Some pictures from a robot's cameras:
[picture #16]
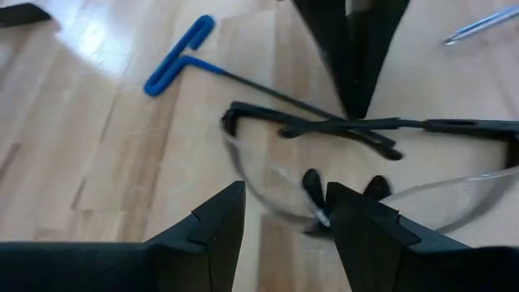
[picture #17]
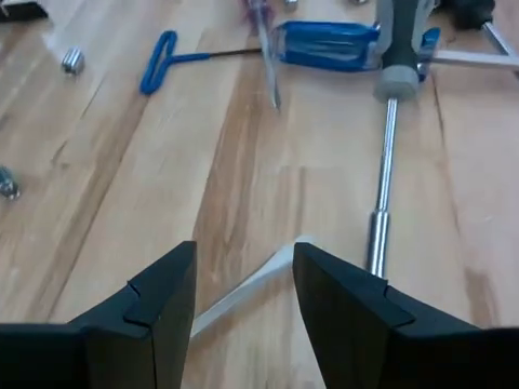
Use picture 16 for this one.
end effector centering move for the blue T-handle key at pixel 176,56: left 76 millimetres, then up 53 millimetres
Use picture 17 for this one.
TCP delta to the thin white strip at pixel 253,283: right 10 millimetres, then down 47 millimetres, then forward 57 millimetres
